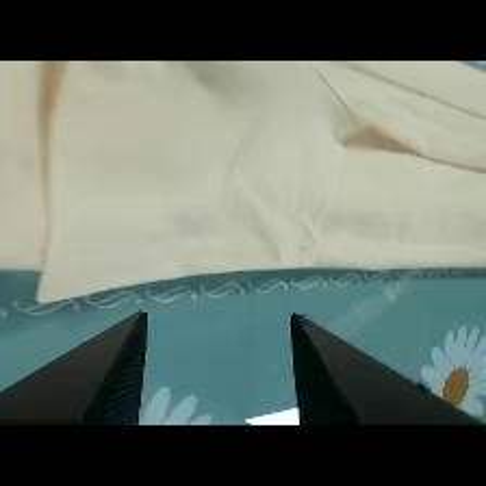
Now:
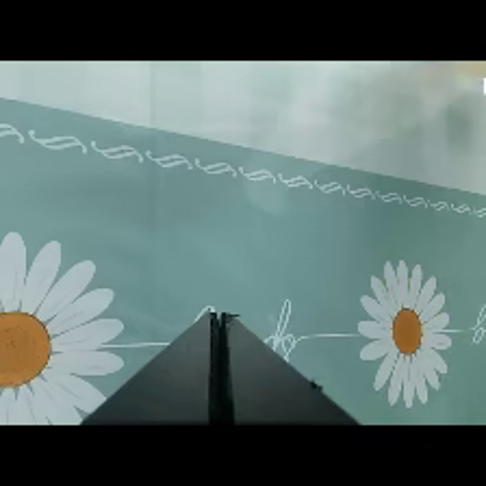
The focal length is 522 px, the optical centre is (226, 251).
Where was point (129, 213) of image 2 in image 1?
[232, 345]
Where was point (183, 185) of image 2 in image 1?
[279, 306]
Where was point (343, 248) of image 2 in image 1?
[412, 327]
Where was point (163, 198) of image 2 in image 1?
[262, 323]
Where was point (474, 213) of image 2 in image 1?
out of view
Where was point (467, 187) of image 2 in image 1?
out of view
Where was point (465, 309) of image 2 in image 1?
out of view
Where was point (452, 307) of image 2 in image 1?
out of view
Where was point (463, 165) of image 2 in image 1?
out of view
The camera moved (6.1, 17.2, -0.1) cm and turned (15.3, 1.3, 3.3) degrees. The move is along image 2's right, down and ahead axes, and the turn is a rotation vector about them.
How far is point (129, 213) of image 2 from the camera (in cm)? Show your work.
In image 1: (232, 345)
Lens distortion: small
With the camera's turn undone = (232, 345) rotated by (-15.3, -1.3, -3.3) degrees = (230, 500)
Disparity in y = 500 - 213 = 287 px
Pixels from centre = 500 - 251 = 249 px
Depth = (focal length · move down - pixels from centre · move ahead) / disparity = (522 · 17.2 - 249 · (-0.1)) / 287 = (8978.4 - (-24.9)) / 287 = 9003.3 / 287 = 31.4 cm
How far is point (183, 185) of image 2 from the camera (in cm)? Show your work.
In image 1: (279, 306)
Lens distortion: small
With the camera's turn undone = (279, 306) rotated by (-15.3, -1.3, -3.3) degrees = (278, 451)
Disparity in y = 451 - 185 = 266 px
Pixels from centre = 451 - 251 = 200 px
Depth = (focal length · move down - pixels from centre · move ahead) / disparity = (522 · 17.2 - 200 · (-0.1)) / 266 = (8978.4 - (-20)) / 266 = 8998.4 / 266 = 33.8 cm
